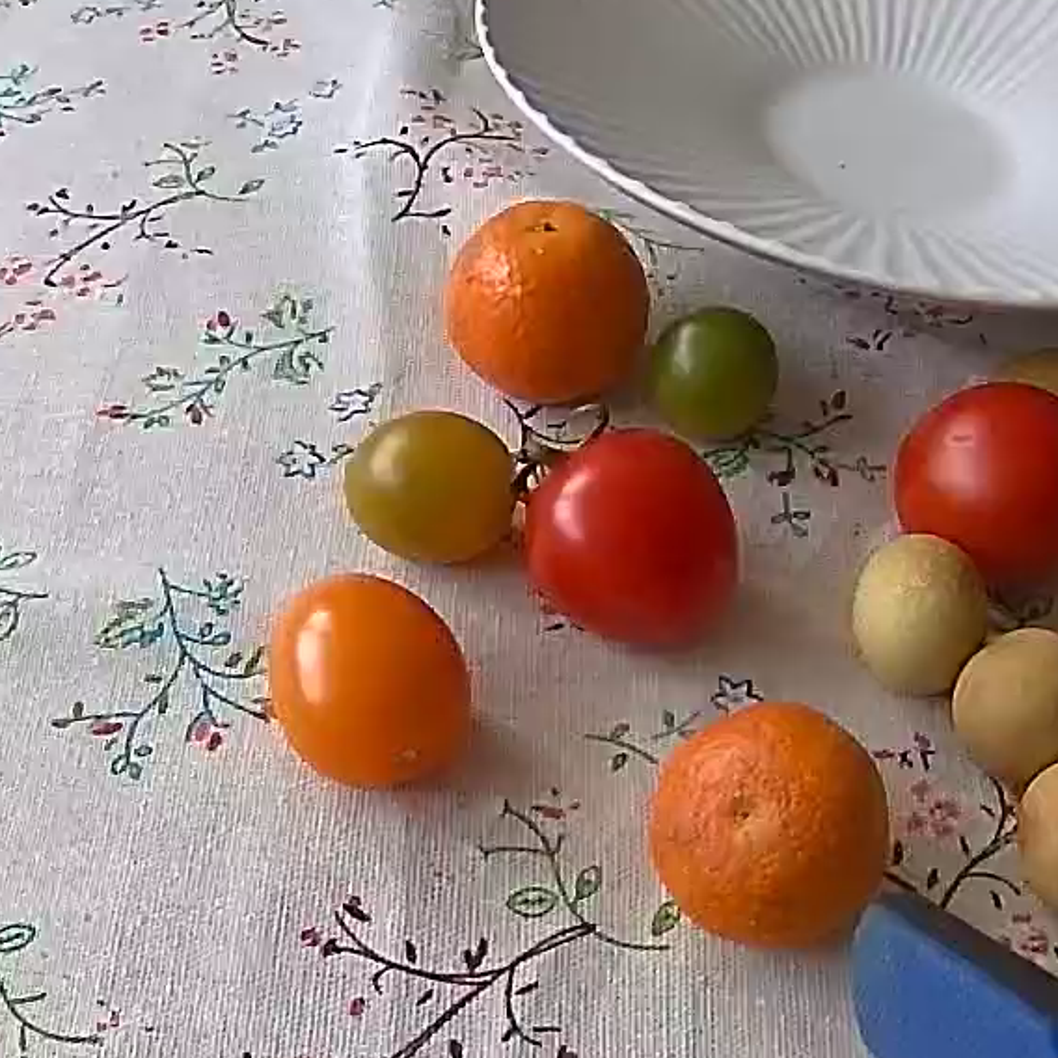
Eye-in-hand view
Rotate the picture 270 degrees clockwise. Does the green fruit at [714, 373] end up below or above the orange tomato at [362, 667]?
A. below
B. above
B. above
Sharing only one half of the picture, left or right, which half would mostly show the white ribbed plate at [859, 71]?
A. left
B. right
B. right
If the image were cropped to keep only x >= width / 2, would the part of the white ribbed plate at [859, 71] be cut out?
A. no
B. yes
A. no
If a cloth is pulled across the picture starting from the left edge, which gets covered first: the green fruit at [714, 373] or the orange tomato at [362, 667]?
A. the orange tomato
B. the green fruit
A. the orange tomato
